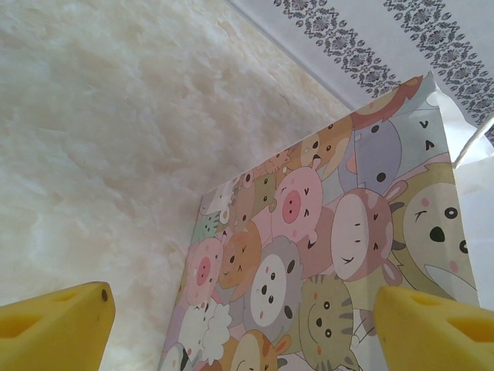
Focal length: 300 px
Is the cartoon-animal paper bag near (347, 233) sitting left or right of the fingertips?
right

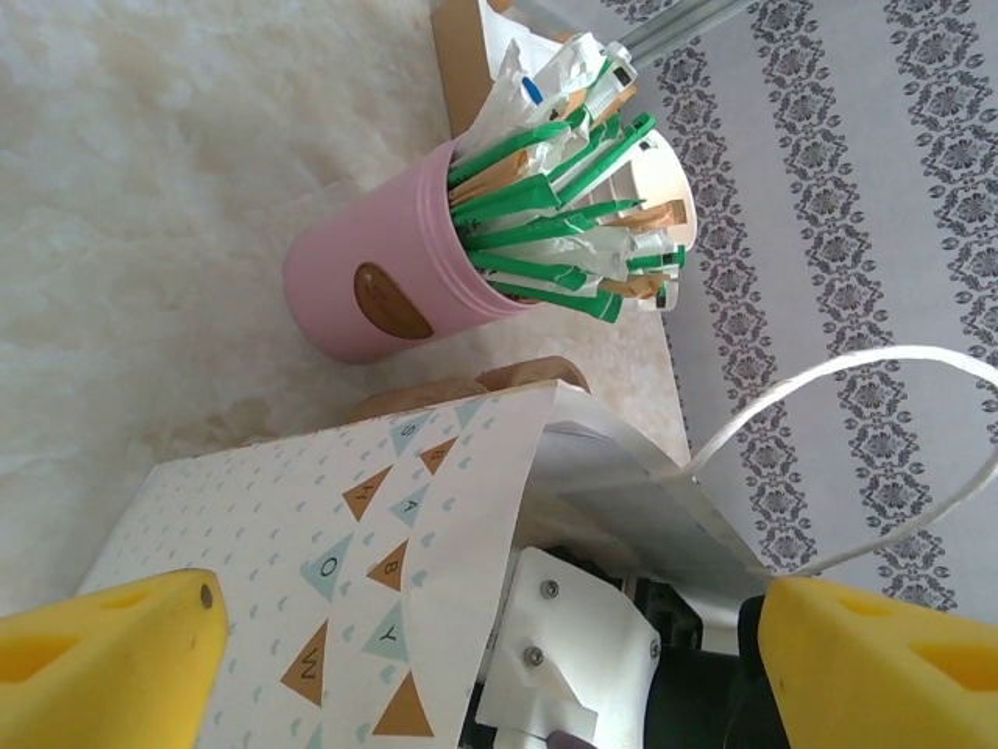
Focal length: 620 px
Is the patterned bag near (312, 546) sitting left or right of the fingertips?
left

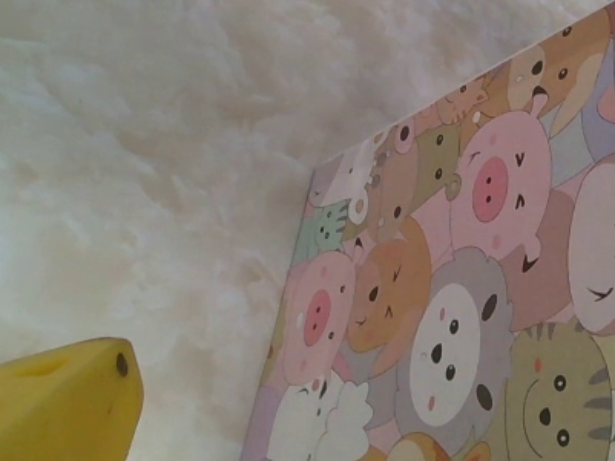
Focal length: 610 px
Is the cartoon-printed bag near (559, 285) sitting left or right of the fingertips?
right

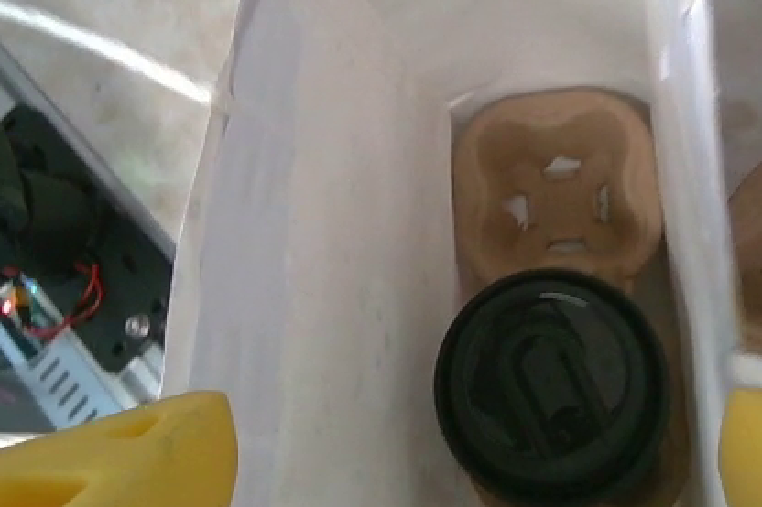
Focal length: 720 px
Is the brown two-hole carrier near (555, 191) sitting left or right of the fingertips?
right

